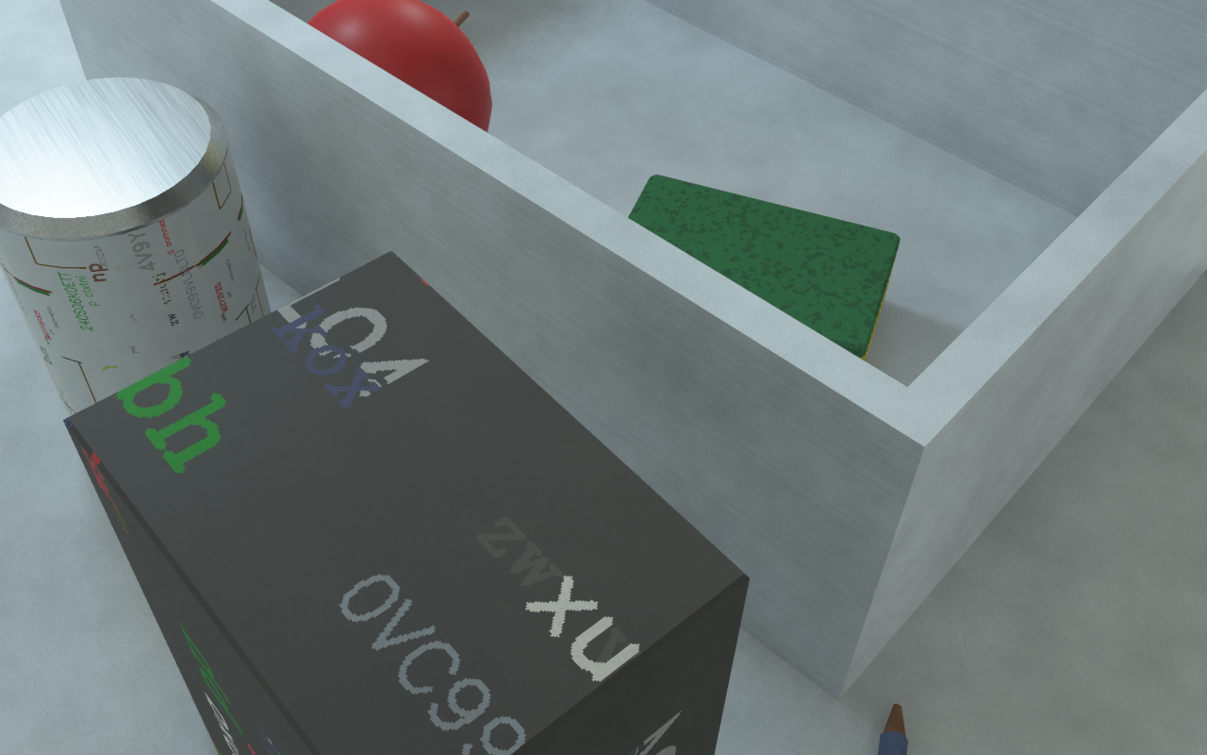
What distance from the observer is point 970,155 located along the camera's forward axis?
0.534 m

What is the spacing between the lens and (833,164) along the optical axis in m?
0.534

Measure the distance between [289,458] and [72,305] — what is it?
7.71 inches

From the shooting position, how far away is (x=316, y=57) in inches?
14.78

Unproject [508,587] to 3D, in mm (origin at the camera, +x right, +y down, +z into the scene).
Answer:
(-14, 31, 181)

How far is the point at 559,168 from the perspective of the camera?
1.732ft

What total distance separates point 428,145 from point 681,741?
7.96 inches

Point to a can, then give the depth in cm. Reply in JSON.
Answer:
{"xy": [123, 231], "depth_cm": 34.2}

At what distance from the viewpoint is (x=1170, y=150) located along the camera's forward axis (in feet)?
1.162

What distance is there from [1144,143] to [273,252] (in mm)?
335

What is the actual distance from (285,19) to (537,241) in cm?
12.0

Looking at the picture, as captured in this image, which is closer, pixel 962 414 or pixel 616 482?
pixel 616 482

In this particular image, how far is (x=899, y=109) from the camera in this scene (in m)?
0.547

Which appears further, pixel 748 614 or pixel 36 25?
pixel 36 25

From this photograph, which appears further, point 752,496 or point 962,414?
point 752,496

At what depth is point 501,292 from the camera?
37.1 cm

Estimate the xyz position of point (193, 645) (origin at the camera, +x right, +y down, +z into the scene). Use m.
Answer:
(-0.071, 0.046, 0.215)

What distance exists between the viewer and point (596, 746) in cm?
18.2
